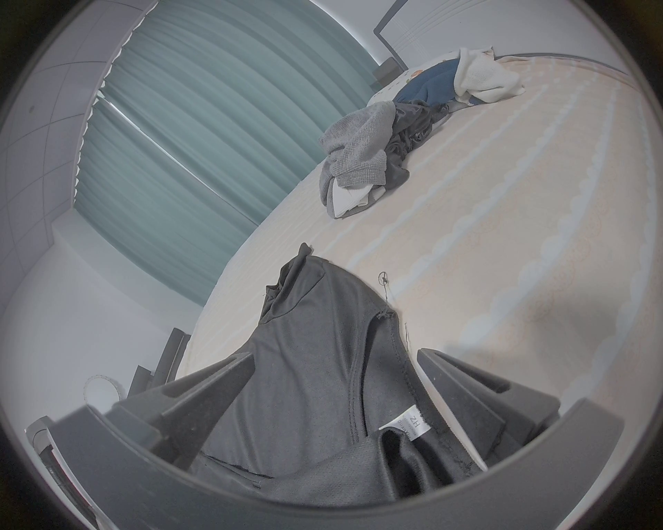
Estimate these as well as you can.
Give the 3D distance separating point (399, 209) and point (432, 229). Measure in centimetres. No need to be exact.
7 centimetres
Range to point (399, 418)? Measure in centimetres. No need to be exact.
10 centimetres
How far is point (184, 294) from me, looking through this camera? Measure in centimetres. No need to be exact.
200 centimetres
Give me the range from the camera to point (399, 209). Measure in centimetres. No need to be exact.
23 centimetres
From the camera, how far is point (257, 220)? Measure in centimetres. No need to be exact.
159 centimetres
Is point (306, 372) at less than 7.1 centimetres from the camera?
No
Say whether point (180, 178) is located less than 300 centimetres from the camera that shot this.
Yes
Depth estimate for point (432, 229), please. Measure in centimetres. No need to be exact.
17 centimetres
